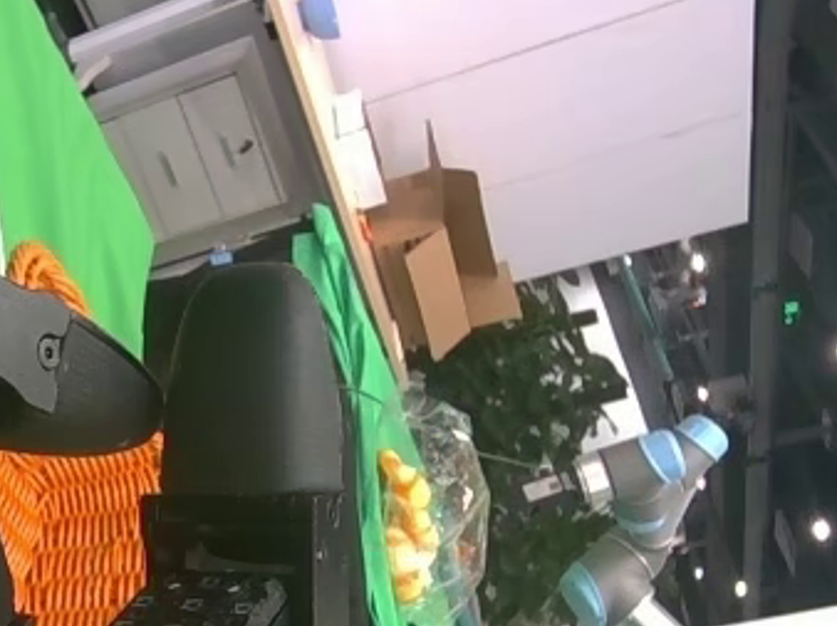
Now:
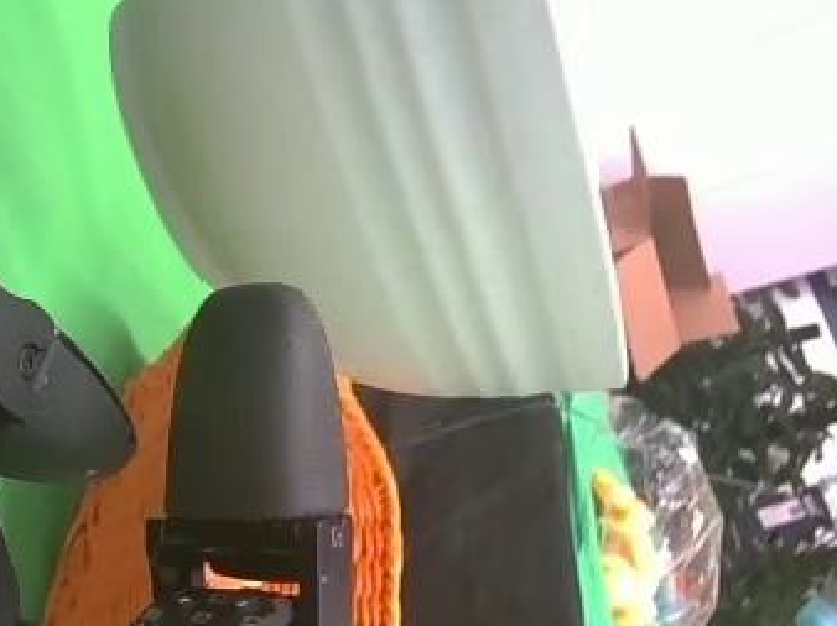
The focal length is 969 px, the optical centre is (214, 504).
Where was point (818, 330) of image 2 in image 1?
[596, 316]
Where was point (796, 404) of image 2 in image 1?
[575, 384]
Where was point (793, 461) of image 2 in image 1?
[572, 436]
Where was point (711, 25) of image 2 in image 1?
[499, 30]
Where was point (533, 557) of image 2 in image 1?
hidden
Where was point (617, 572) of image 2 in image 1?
[399, 544]
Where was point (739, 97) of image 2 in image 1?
[523, 99]
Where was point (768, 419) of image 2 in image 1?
[552, 397]
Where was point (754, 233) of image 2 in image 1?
[536, 226]
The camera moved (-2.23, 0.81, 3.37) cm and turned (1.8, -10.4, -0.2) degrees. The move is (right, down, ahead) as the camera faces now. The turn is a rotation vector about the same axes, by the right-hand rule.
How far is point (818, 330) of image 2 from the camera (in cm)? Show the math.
In image 1: (596, 316)
Lens distortion: too large to triangulate
Depth by eye ≈ 414.6 cm
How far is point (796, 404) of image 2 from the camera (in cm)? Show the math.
In image 1: (575, 384)
Lens distortion: small
Without the rotation = (575, 384) rotated by (-1.8, 10.4, 0.2) degrees = (791, 407)
Shift in x = 791 − 796 = -5 px, too small to triangulate
Depth by eye ≈ 431.4 cm
